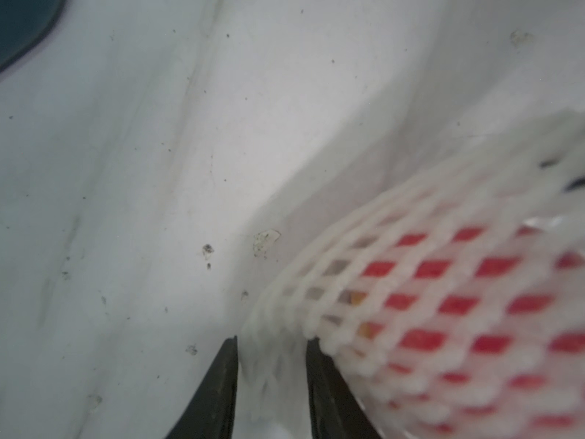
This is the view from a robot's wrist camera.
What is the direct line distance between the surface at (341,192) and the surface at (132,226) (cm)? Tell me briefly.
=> The 3D distance between the surface at (341,192) and the surface at (132,226) comes to 8.7 cm.
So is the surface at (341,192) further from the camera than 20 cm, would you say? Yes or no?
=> no
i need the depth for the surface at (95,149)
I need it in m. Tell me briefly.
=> The surface at (95,149) appears at a camera distance of 0.093 m.
